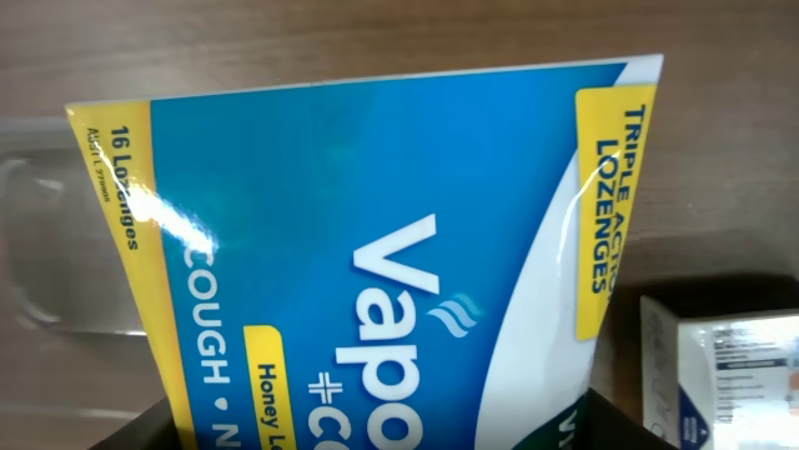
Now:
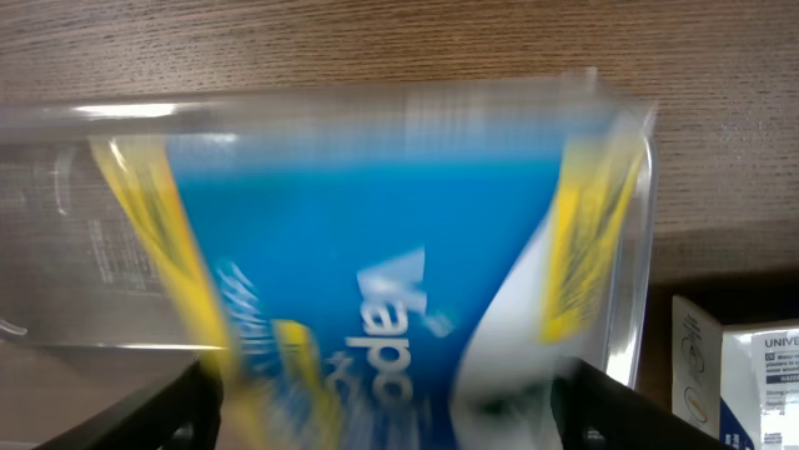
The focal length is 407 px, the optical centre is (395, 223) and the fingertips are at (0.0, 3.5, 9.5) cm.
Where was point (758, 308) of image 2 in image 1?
[709, 304]
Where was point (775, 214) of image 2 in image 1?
[726, 225]
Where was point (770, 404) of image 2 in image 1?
[721, 389]
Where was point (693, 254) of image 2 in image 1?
[656, 259]
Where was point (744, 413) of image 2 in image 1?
[699, 397]
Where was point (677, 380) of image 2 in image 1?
[646, 374]
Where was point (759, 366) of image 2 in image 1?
[710, 355]
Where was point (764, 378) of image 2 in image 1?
[714, 365]
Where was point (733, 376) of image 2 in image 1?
[688, 364]
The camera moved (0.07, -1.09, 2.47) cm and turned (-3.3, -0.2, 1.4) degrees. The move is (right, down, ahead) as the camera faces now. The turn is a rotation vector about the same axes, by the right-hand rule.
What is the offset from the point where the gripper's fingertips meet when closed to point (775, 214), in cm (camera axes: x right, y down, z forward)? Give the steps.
In image 1: (726, 225)
Lens distortion: small
With the camera's turn undone = (726, 225) rotated by (3.3, 0.2, -1.4) degrees = (729, 193)
Disparity in x = 729 - 775 = -46 px
Pixels from centre = 729 - 395 = 334 px
Depth = (focal length * move right - pixels from centre * move ahead) / disparity = (407 * 0.07 - 334 * 2.47) / (-46) = (28.49 - 824.98) / (-46) = -796.49 / (-46) = 17.3 cm
Right of the camera ~ 16.4 cm
Down from the camera ~ -0.4 cm
Offset = (right, down, depth) - fingertips = (16.4, -0.4, 17.3) - (0.0, 3.5, 9.5) = (16.4, -3.9, 7.8) cm
If I closed now, would that point be between the fingertips? no
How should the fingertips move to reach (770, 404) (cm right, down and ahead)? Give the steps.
In image 1: (721, 389)
Lens distortion: small
With the camera's turn undone = (721, 389) rotated by (3.3, 0.2, -1.4) degrees = (720, 355)
Disparity in x = 720 - 770 = -50 px
Pixels from centre = 720 - 395 = 325 px
Depth = (focal length * move right - pixels from centre * move ahead) / disparity = (407 * 0.07 - 325 * 2.47) / (-50) = (28.49 - 802.75) / (-50) = -774.26 / (-50) = 15.5 cm
Right of the camera ~ 14.4 cm
Down from the camera ~ 7.0 cm
Offset = (right, down, depth) - fingertips = (14.4, 7.0, 15.5) - (0.0, 3.5, 9.5) = (14.4, 3.5, 6.0) cm
If I closed now, would that point be between the fingertips? no
